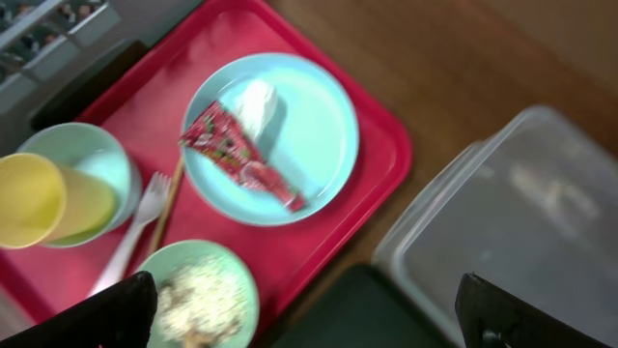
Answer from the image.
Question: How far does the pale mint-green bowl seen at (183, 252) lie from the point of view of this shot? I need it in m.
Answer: 0.304 m.

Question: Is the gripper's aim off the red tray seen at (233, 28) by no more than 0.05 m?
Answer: No.

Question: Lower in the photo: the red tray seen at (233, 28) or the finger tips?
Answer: The finger tips.

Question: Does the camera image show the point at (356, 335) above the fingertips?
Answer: No.

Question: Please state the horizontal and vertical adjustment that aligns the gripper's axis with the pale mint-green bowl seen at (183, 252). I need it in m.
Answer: Left by 0.120 m / down by 0.125 m.

